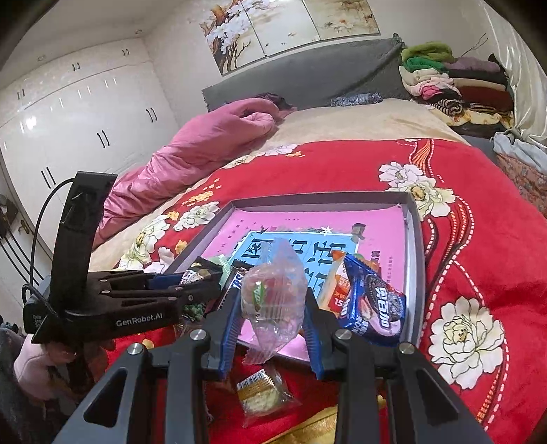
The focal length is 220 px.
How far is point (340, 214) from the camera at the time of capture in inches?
11.51

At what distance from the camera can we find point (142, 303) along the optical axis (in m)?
0.117

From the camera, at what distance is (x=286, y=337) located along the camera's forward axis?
11.0 centimetres

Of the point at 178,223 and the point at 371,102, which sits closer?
the point at 178,223

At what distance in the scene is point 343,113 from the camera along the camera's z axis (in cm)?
111.9

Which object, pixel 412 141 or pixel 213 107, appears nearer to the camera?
pixel 412 141

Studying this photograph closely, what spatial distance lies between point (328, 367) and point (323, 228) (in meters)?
0.231

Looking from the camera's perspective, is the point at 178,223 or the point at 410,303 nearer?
the point at 410,303

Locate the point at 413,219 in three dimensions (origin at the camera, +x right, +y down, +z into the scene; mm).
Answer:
(165, -6, 213)

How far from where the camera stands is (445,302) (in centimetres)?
13.9

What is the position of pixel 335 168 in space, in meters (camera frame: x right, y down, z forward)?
(0.133, -0.118, 0.442)

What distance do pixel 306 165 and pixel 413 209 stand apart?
321 mm

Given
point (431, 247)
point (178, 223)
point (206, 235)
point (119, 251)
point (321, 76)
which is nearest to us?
point (431, 247)

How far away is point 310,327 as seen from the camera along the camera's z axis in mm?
86

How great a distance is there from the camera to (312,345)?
0.250 ft

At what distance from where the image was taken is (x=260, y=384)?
0.128 meters

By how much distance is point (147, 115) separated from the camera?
2202 mm

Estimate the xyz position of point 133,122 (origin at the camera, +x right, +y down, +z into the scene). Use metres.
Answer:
(-1.726, -1.280, 2.038)

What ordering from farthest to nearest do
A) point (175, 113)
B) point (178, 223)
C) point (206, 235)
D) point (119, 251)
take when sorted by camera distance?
point (175, 113) > point (119, 251) > point (178, 223) > point (206, 235)

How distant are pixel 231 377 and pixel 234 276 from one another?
109 mm

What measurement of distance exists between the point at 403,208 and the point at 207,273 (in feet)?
0.808

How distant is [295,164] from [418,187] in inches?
12.59
